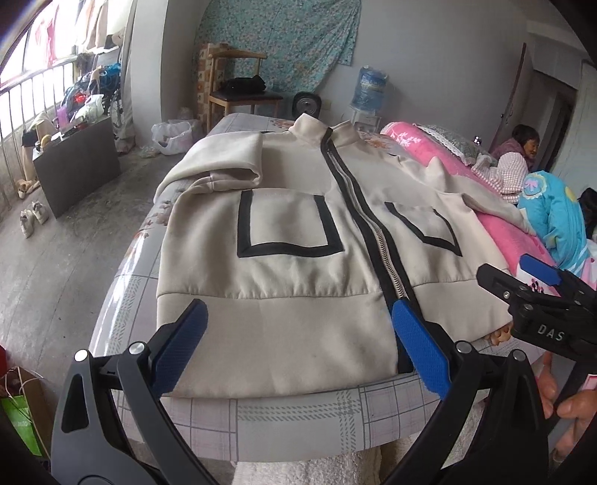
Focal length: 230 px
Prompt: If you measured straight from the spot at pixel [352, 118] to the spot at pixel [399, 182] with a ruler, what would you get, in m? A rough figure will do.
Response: 1.63 meters

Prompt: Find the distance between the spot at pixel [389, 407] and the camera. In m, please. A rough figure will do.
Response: 0.14 meters

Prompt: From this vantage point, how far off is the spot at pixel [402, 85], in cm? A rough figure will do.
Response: 164 centimeters

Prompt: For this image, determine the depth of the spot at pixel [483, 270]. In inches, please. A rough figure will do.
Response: 5 inches

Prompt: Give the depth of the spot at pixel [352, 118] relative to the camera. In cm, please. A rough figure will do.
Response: 174 centimeters

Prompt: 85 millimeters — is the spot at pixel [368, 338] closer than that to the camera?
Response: nope

